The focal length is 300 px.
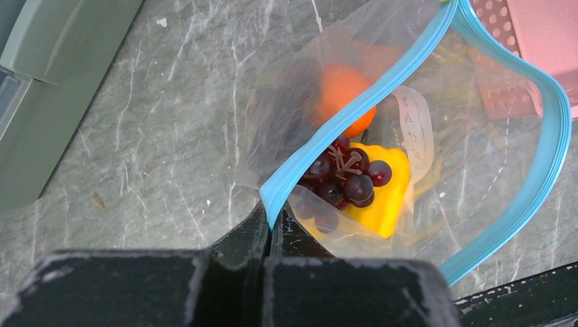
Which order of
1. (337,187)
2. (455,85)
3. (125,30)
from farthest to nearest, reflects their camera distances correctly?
1. (455,85)
2. (125,30)
3. (337,187)

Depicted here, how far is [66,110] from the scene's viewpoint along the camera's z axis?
1.003 ft

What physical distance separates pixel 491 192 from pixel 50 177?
54.2cm

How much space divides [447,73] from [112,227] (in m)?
0.451

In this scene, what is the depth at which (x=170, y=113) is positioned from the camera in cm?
35.1

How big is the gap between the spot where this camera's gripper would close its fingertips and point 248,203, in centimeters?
21.4

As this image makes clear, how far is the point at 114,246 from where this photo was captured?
0.354m

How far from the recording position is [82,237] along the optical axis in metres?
0.353

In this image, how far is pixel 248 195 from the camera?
1.170ft

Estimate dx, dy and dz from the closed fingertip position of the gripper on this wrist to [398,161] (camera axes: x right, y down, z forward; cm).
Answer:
(9.9, -2.1, 10.0)

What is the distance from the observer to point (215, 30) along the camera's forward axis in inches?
13.78

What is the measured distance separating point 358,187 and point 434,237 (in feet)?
0.723

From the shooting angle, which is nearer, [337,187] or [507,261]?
[337,187]

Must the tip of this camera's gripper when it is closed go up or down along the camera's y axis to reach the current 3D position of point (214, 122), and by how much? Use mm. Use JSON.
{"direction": "up", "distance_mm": 69}

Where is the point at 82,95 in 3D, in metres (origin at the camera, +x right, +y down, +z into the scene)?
(-0.225, -0.076, 0.318)

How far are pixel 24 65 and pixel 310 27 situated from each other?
10.95 inches

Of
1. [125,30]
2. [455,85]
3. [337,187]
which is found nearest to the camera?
[337,187]

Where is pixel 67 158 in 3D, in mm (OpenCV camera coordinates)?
(-266, -8, 350)

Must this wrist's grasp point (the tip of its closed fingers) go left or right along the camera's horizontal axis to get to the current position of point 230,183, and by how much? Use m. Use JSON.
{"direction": "left", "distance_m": 0.064}

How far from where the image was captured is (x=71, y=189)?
0.351 meters

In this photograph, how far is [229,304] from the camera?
0.159ft

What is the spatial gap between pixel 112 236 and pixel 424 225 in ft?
1.257

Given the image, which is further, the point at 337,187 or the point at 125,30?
the point at 125,30

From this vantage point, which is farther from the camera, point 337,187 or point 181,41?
point 181,41

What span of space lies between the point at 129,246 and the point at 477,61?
1.574 ft

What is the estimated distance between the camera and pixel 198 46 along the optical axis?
35.0 centimetres

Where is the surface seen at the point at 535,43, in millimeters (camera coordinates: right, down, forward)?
(304, -150, 358)
